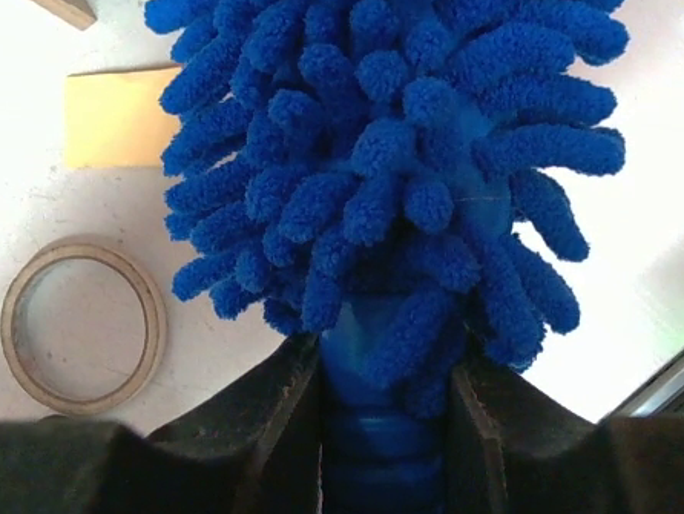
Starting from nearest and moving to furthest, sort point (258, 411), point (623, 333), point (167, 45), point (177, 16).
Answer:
point (258, 411) < point (177, 16) < point (623, 333) < point (167, 45)

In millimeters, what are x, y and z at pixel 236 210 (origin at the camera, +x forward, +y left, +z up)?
(110, 19, 8)

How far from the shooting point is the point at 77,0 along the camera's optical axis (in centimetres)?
33.4

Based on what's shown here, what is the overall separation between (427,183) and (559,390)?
238 millimetres

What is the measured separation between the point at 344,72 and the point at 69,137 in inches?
11.59

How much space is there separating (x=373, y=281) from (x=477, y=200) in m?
0.023

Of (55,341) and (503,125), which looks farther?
(55,341)

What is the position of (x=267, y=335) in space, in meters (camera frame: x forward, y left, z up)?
(0.327, 0.039, -0.042)

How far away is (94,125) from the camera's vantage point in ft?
1.128

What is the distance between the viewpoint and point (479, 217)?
0.333 feet

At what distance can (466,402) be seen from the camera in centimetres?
8.8

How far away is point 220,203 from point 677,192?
0.855 feet

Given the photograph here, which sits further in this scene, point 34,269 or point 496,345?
point 34,269

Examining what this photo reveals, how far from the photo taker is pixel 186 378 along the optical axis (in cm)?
33.5

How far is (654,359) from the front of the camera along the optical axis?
0.290m

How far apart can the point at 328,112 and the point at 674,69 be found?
263 mm

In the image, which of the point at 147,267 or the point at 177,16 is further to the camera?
the point at 147,267

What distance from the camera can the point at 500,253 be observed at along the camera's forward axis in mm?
103

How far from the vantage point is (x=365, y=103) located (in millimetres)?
101

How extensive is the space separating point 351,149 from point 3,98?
32.9 cm

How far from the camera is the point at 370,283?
0.338 ft

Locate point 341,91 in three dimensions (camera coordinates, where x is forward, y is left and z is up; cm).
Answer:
(10.0, 0.0, 2.7)

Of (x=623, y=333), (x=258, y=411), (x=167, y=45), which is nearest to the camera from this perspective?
(x=258, y=411)
